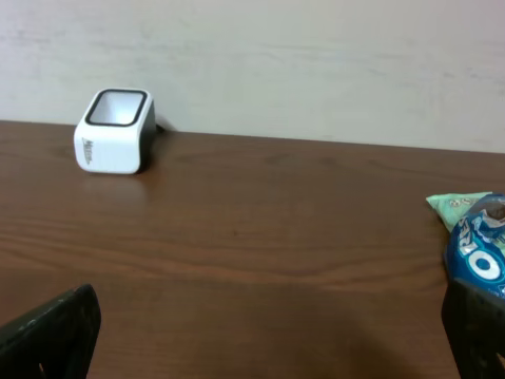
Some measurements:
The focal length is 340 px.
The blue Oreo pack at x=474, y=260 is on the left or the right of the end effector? Right
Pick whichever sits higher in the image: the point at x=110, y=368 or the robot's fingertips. The robot's fingertips
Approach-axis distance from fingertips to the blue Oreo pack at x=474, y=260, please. Around 18.8 centimetres
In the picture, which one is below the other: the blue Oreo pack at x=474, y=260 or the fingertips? The fingertips
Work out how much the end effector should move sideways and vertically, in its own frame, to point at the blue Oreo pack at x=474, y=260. 19.3 centimetres right; 11.9 centimetres down
